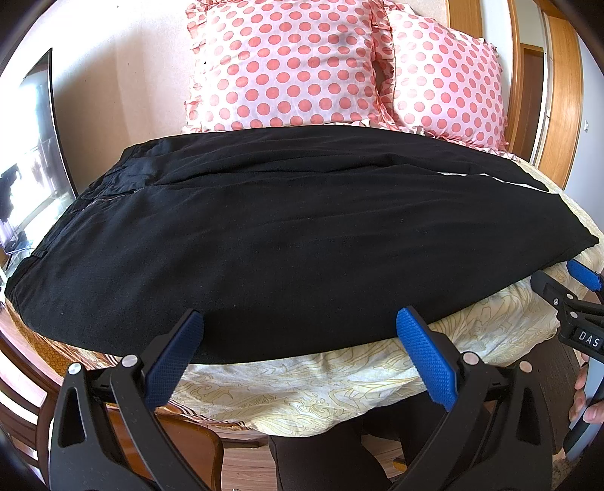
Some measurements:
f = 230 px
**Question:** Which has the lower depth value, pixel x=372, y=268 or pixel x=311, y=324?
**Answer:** Pixel x=311, y=324, I think.

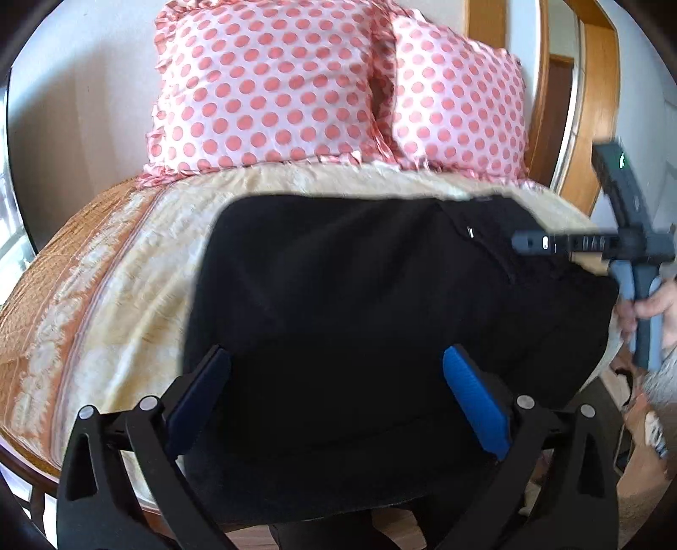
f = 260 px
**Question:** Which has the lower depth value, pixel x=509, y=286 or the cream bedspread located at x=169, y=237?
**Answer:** Pixel x=509, y=286, I think.

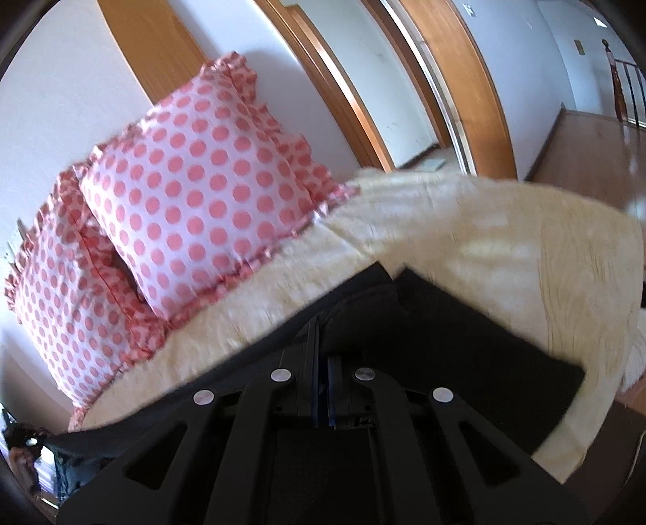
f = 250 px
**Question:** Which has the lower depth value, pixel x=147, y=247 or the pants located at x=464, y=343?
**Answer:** The pants located at x=464, y=343, I think.

